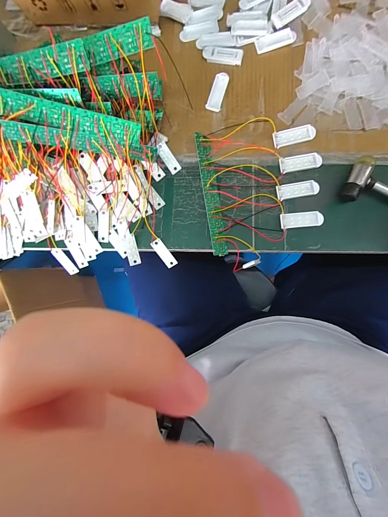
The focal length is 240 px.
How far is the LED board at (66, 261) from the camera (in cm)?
37.0
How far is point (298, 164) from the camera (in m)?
0.334
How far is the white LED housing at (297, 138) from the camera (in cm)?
33.6
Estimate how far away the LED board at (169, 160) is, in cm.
34.6
